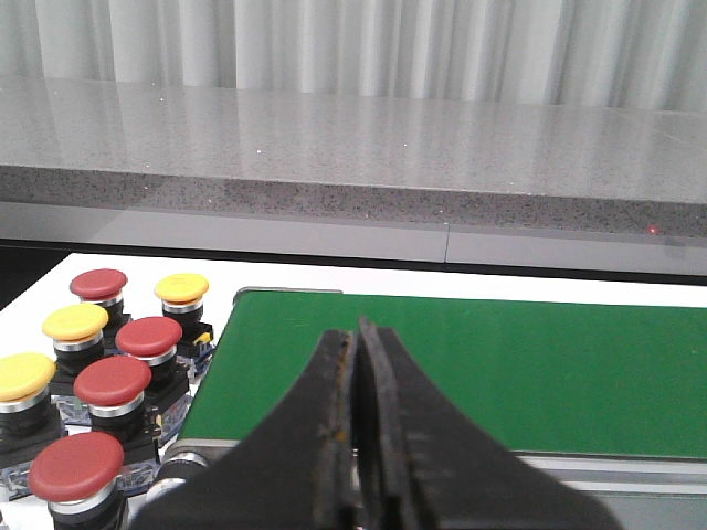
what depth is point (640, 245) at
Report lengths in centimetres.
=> 57.8
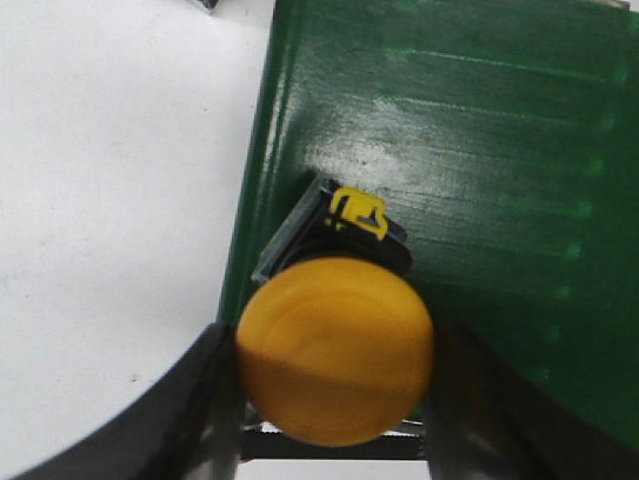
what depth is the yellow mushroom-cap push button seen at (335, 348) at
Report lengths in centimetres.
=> 11.3
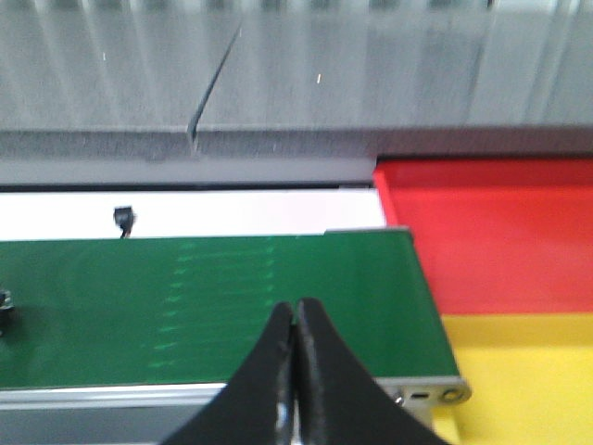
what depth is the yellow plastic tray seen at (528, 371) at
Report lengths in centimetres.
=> 36.8
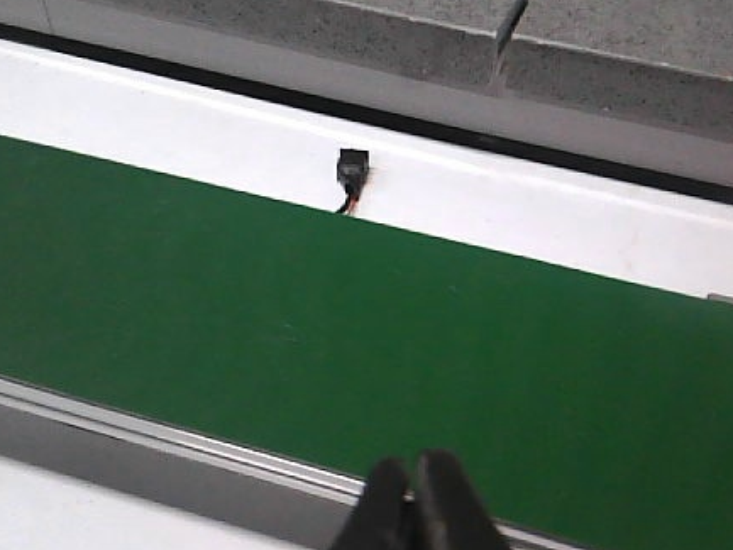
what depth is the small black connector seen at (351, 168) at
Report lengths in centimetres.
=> 55.8
